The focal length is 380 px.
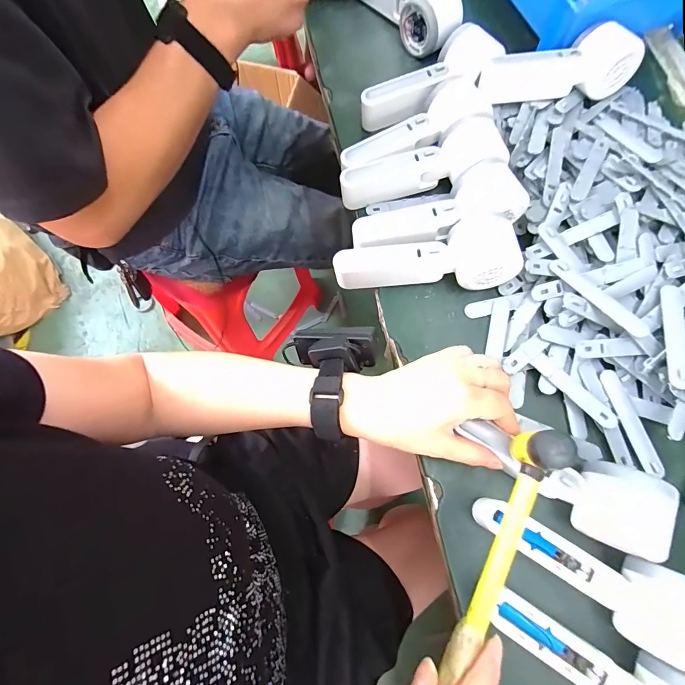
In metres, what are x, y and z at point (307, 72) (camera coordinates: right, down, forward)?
(-0.117, -0.916, 1.278)

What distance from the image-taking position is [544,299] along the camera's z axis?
1.153 ft

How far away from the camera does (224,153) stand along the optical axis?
0.605 metres

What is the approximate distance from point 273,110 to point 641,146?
0.595 m

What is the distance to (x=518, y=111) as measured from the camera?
1.398 ft

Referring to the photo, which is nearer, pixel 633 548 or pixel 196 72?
pixel 633 548

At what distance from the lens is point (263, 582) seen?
0.987 ft

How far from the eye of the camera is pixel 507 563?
238mm

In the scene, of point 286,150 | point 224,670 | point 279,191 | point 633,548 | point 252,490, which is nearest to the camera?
point 224,670

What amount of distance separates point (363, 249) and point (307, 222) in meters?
0.330

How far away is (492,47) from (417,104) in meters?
0.099

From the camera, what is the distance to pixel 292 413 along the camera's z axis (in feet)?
0.977

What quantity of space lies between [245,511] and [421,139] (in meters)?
0.397

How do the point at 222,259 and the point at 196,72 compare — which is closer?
the point at 196,72

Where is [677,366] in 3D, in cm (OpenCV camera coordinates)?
(26.8, 1.9, 30.1)

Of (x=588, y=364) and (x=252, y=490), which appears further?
(x=252, y=490)

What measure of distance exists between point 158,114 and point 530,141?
0.376 metres

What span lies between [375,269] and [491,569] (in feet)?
0.803

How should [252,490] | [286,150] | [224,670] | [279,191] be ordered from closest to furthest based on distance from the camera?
[224,670] → [252,490] → [279,191] → [286,150]

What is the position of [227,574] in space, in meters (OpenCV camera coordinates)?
(-0.065, 0.130, 0.211)

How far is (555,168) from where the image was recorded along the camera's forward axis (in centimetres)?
38.3

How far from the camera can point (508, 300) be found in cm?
36.4

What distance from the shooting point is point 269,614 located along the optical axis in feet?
0.970
